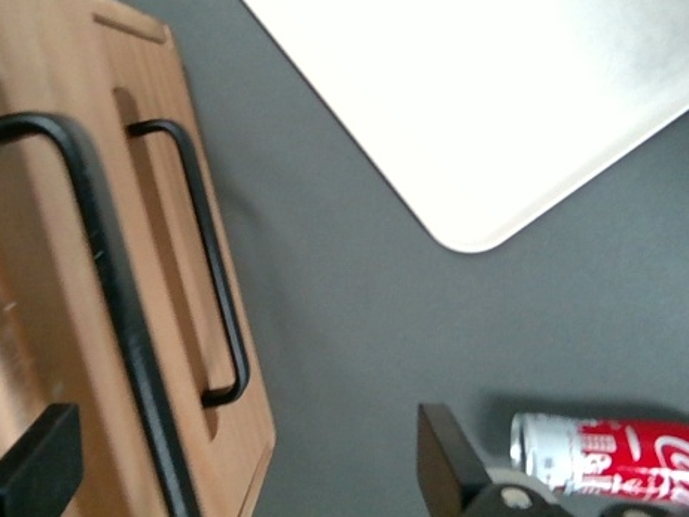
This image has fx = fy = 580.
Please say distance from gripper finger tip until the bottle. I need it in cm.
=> Approximately 36 cm.
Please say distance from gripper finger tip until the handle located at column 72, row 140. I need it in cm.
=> Approximately 9 cm.
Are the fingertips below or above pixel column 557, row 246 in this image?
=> Below.
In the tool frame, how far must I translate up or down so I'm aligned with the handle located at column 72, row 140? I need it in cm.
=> Up: 7 cm.
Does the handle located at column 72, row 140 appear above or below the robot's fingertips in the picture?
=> Above.
